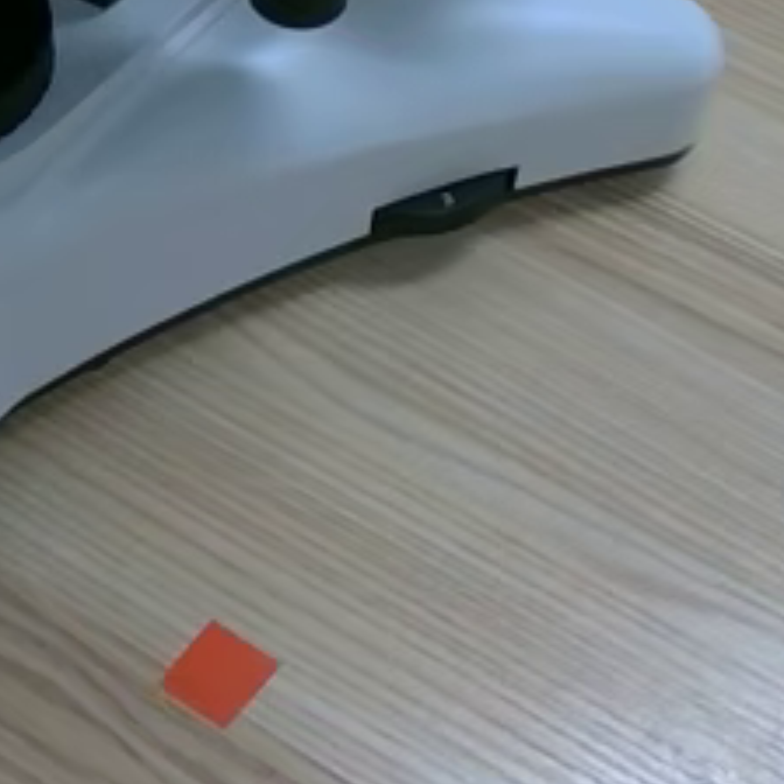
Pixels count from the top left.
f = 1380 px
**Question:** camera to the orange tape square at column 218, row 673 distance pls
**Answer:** ~30.4 centimeters

